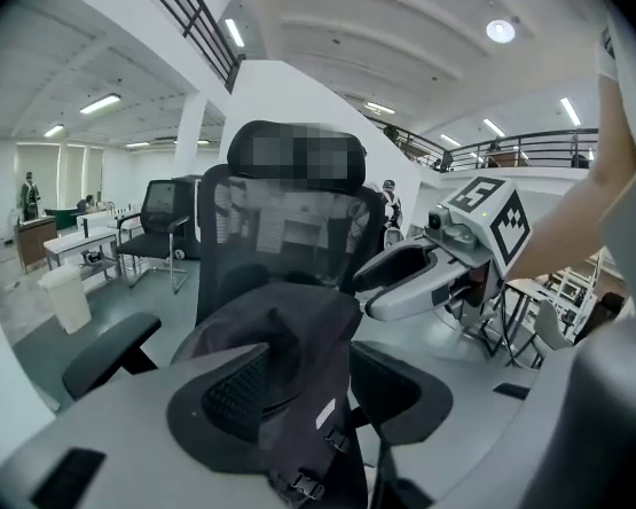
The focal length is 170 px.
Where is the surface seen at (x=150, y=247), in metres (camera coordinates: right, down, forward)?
(-1.298, -0.068, 1.013)

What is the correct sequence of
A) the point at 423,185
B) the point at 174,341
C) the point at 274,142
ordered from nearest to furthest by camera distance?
1. the point at 274,142
2. the point at 174,341
3. the point at 423,185

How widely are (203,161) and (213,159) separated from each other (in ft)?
1.11

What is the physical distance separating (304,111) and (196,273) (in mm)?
3065

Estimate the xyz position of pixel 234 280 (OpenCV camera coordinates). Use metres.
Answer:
(-0.221, 0.068, 0.425)

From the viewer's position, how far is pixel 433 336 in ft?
5.04

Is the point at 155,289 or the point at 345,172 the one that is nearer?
the point at 345,172

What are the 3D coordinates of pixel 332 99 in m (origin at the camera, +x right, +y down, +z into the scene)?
(0.302, -2.808, 2.528)

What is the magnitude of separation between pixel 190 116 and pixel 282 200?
2.73 m

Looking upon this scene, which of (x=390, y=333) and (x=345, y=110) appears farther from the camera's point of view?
(x=345, y=110)

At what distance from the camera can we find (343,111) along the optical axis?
8.576ft

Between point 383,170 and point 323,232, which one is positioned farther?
point 383,170

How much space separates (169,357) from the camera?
74.9 centimetres

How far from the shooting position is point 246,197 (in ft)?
1.39

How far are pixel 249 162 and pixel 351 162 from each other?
0.26 m

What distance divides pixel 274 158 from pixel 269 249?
242 millimetres

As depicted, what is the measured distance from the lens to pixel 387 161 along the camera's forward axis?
2973 millimetres

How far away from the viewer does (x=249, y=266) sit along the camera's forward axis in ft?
1.42

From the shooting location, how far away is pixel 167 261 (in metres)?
1.61

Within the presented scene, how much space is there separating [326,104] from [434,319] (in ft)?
12.35

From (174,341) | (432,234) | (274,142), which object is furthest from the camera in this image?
(174,341)

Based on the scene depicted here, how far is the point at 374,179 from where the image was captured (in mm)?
3047

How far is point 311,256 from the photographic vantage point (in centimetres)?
46.0
